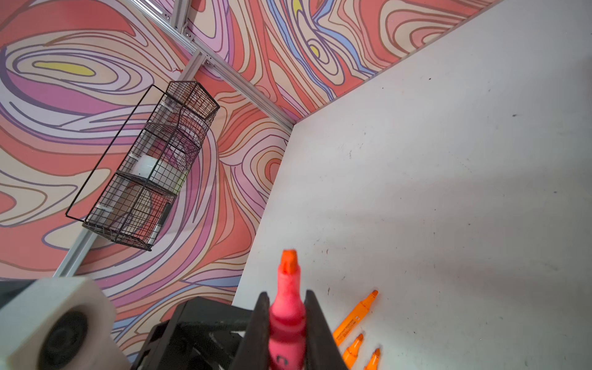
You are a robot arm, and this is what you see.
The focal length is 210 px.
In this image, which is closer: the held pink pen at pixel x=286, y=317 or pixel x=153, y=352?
the held pink pen at pixel x=286, y=317
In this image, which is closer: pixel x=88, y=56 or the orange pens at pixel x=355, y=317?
the orange pens at pixel x=355, y=317
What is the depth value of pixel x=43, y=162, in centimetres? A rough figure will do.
45 cm
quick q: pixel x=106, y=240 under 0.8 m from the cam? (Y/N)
Y
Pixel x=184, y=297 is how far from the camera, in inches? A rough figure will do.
23 in
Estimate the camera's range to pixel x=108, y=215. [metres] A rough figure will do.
0.48 m
